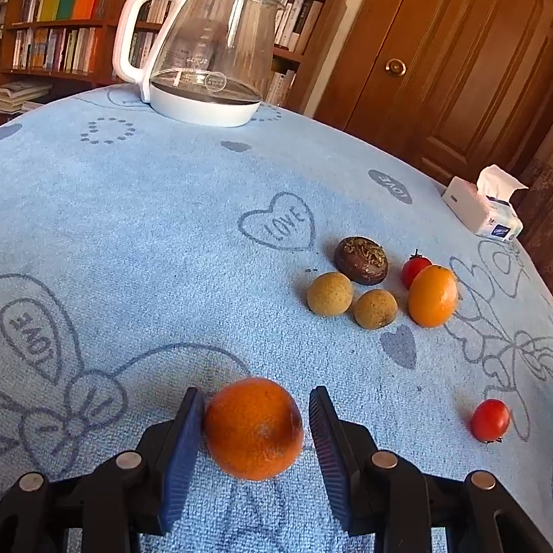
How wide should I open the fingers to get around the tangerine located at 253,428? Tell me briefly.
The real width of the tangerine located at 253,428 is roughly 3.3 centimetres.

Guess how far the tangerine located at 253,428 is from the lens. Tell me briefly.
The distance from the camera to the tangerine located at 253,428 is 9.7 centimetres.

